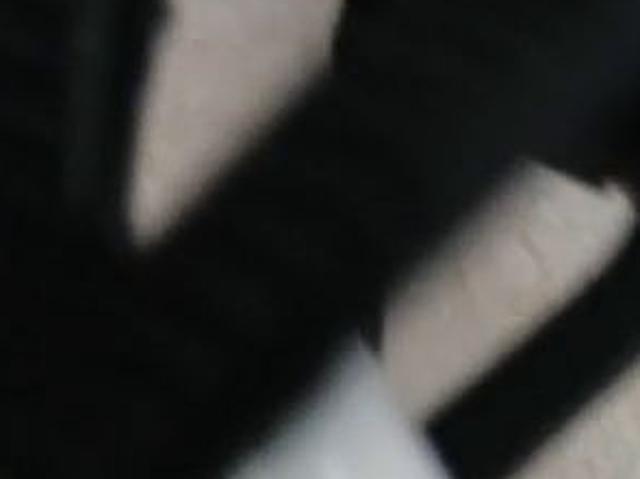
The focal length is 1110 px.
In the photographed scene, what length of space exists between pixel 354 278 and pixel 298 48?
39.2 cm

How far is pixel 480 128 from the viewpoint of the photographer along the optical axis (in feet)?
0.162

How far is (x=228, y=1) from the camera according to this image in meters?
0.418

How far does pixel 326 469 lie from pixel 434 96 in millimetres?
21

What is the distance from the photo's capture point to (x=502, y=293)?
45.7 centimetres

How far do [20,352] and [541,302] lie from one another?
43.5 cm

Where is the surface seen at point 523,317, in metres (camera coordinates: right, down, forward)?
(0.085, 0.033, 0.460)

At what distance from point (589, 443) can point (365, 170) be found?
1.404ft

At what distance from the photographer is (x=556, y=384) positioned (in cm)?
12.2

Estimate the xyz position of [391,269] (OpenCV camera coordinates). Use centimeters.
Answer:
(0.3, 0.1, 5.2)

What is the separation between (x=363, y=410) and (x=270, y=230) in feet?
0.051

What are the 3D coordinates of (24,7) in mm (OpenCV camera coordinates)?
(-16, -12, 58)

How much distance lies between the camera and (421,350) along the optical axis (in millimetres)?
407

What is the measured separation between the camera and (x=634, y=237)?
0.421 feet

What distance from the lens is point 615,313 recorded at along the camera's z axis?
0.409 feet

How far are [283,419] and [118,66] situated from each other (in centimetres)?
2.2

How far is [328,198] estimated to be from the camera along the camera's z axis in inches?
1.98

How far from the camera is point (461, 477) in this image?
0.119 metres
